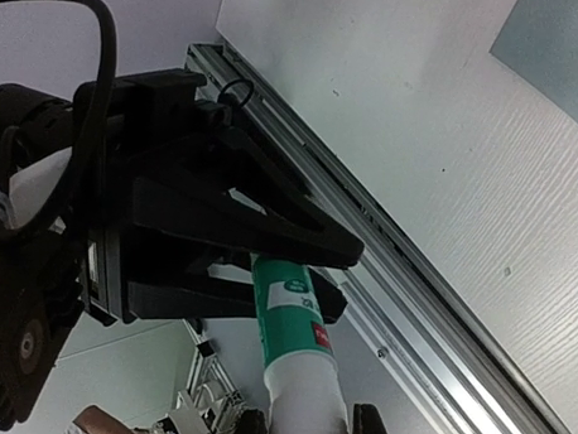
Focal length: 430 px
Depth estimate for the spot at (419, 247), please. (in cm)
37.2 centimetres
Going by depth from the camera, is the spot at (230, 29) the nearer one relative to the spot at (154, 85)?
nope
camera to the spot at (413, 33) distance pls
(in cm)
32.3 centimetres
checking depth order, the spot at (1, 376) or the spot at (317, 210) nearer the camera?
the spot at (1, 376)
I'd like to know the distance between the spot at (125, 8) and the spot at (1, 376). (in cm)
52.3 centimetres
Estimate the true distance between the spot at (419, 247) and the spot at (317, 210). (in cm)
23.9 centimetres
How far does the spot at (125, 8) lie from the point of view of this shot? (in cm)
48.4 centimetres
